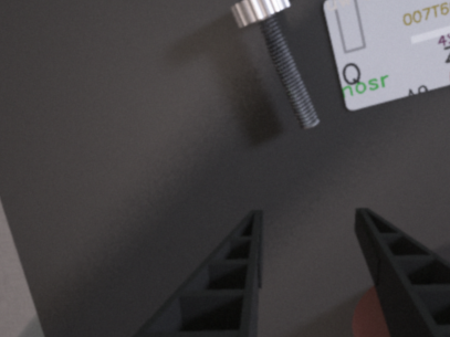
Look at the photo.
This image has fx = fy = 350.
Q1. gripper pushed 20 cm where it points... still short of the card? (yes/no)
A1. no

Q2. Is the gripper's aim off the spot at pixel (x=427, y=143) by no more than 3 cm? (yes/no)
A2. no

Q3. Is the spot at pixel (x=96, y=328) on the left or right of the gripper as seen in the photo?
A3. left

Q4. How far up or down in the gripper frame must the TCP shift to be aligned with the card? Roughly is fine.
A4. 5 cm up

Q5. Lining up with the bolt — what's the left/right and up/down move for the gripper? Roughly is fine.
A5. 1 cm to the left, then 5 cm up

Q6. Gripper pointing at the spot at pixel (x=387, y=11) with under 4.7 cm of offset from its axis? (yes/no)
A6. no

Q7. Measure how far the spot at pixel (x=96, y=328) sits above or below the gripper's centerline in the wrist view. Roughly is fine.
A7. 13 cm down

